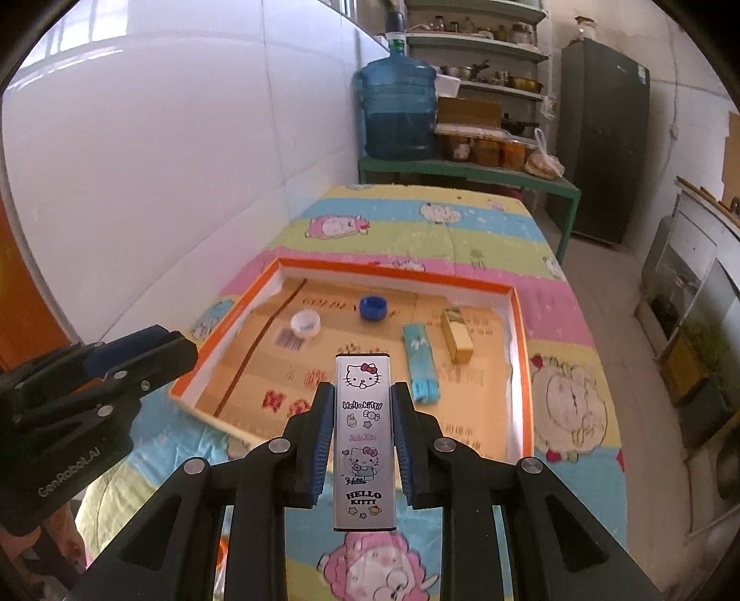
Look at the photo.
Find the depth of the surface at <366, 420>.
Roughly 0.111 metres
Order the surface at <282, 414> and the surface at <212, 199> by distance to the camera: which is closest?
The surface at <282, 414>
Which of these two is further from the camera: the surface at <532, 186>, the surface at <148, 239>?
The surface at <532, 186>
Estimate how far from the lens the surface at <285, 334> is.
Roughly 0.289 metres
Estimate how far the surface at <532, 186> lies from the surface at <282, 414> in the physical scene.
Roughly 0.987 metres
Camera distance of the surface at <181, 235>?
Roughly 0.295 metres
